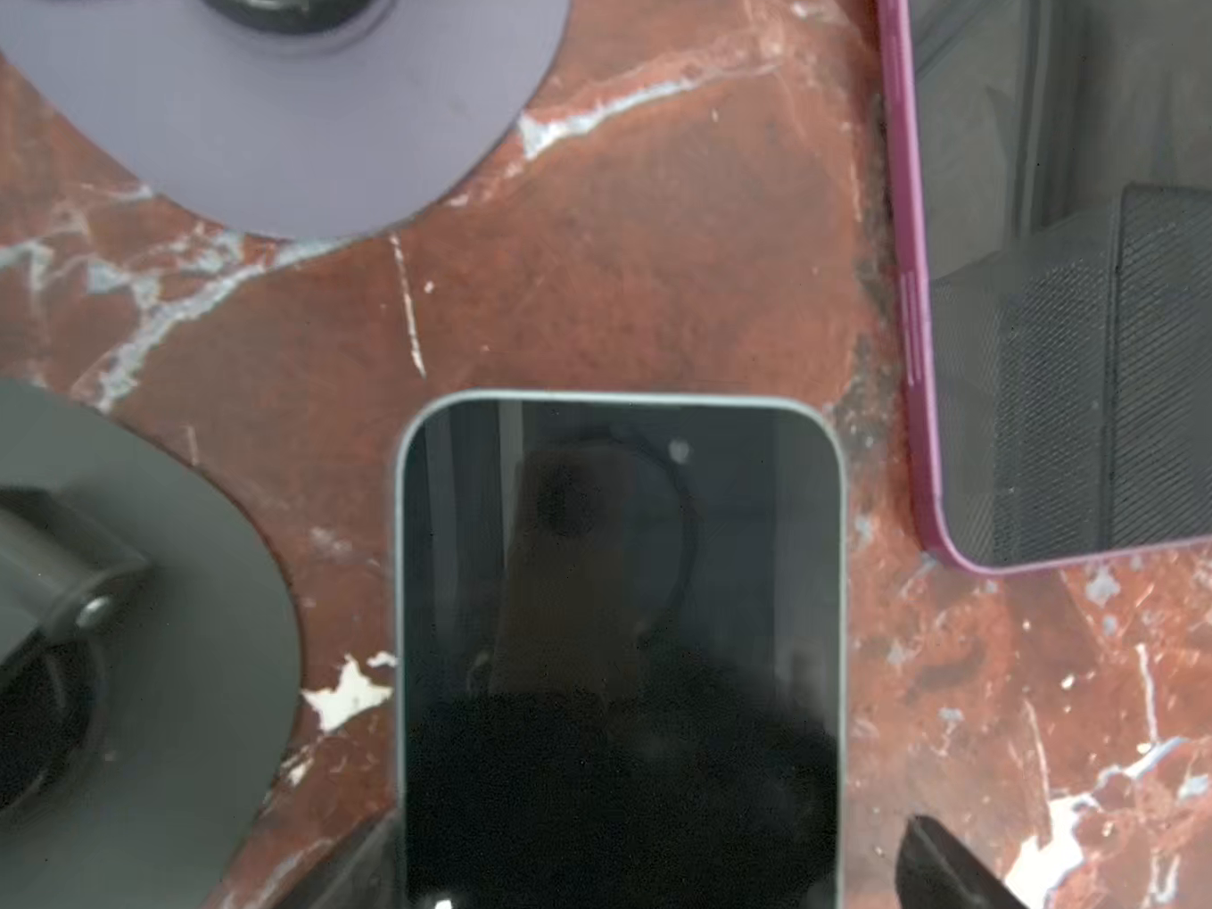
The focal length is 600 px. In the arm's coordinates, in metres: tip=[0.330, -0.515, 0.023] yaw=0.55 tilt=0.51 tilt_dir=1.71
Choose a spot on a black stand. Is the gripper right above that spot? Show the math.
Black stand: at (28, 673)
Spot straight below the gripper: (645, 845)
Gap right in the picture ~ -0.085 m
Gap up in the picture ~ 0.030 m
Picture right, in the arm's axes = (cos(yaw), sin(yaw)) = (cos(0.55), sin(0.55)) = (0.853, 0.523)
Picture up, in the arm's axes = (-sin(yaw), cos(yaw)) = (-0.523, 0.853)
Move = gap right * picture right + gap up * picture up = -0.085 * (0.853, 0.523) + 0.030 * (-0.523, 0.853) = (-0.088, -0.019) m
Target = tip + move = (0.330, -0.515) + (-0.088, -0.019) = (0.242, -0.534) m
Length of the move = sqrt((-0.088)**2 + (-0.019)**2) = 0.090 m
Lined up (within 0.02 m)? 0.090 >= 0.02, so no
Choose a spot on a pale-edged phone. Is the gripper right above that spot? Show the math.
Pale-edged phone: at (621, 721)
Spot straight below the gripper: (645, 845)
Gap right in the picture ~ -0.005 m
Gap up in the picture ~ 0.019 m
Picture right, in the arm's axes = (cos(yaw), sin(yaw)) = (cos(0.55), sin(0.55)) = (0.853, 0.523)
Picture up, in the arm's axes = (-sin(yaw), cos(yaw)) = (-0.523, 0.853)
Move = gap right * picture right + gap up * picture up = -0.005 * (0.853, 0.523) + 0.019 * (-0.523, 0.853) = (-0.014, 0.014) m
Target = tip + move = (0.330, -0.515) + (-0.014, 0.014) = (0.316, -0.501) m
Length of the move = sqrt((-0.014)**2 + 0.014**2) = 0.01980 m
Lined up (within 0.02 m)? 0.01980 < 0.02, so yes
